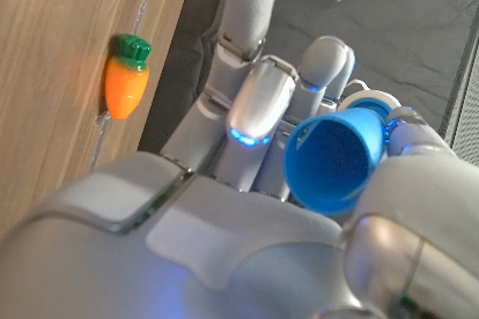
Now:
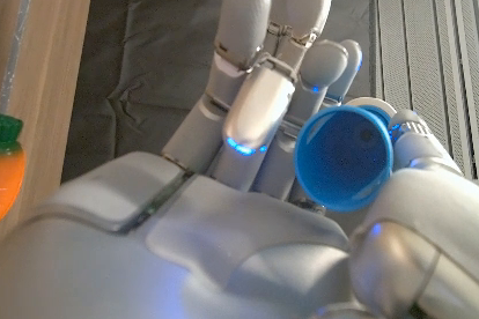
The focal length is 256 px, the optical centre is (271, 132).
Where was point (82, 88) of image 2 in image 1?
[181, 23]
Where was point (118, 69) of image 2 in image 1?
[213, 13]
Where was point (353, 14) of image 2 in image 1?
[459, 1]
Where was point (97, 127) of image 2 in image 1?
[187, 61]
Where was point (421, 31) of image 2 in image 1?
out of view
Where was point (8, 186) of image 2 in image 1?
[137, 95]
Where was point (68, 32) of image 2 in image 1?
out of view
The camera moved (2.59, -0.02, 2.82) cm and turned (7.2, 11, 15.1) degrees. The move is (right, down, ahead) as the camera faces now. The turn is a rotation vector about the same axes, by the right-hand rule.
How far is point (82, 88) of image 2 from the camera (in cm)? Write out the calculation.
Same point in image 1: (181, 23)
Lens distortion: small, but non-square pixels can throw off triangulation
Estimated depth ≈ 49.3 cm
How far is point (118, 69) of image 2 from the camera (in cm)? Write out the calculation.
Same point in image 1: (213, 13)
Lens distortion: small, but non-square pixels can throw off triangulation
Estimated depth ≈ 52.4 cm
